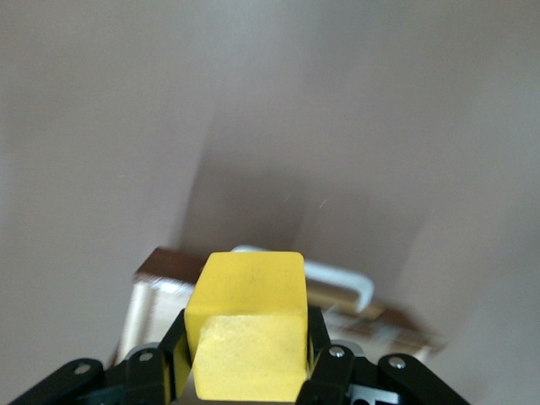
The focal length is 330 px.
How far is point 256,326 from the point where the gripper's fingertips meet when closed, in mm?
35

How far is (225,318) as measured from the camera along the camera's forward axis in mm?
131

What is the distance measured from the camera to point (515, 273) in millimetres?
534

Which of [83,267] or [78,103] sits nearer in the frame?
[78,103]

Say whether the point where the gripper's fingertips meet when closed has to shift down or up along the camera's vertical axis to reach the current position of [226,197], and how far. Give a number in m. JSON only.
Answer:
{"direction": "up", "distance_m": 0.070}

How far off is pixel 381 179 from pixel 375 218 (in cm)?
6.0

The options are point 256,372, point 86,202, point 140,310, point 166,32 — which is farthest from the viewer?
point 86,202

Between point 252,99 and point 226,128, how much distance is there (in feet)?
0.17

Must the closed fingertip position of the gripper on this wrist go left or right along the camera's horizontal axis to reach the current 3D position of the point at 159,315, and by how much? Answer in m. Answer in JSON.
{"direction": "left", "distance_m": 0.124}

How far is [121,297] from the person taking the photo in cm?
50.2

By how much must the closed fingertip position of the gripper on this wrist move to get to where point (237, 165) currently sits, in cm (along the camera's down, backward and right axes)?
(-11.4, -30.0, -3.8)

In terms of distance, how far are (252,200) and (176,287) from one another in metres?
0.20

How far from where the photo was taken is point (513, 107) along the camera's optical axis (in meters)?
0.47

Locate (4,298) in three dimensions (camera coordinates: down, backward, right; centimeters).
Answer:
(14.3, -48.9, -40.5)

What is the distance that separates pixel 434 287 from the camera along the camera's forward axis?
20.93 inches

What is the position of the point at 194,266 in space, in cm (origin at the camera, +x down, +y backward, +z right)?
(6.7, -34.8, -8.3)

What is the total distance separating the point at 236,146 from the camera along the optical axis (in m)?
0.46

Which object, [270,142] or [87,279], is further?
[87,279]

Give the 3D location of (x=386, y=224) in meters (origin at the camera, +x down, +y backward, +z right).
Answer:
(0.031, -0.499, 0.174)

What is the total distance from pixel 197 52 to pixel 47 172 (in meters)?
0.26

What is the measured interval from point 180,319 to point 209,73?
36.8 cm

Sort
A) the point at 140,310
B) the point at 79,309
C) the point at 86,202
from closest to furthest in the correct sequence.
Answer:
the point at 140,310 < the point at 86,202 < the point at 79,309

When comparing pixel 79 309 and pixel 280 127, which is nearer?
pixel 280 127

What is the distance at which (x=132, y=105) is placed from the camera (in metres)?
0.44

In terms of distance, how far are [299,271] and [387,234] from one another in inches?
15.18

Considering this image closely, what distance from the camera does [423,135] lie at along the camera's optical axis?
46.8 cm

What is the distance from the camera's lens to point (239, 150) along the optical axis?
1.505ft
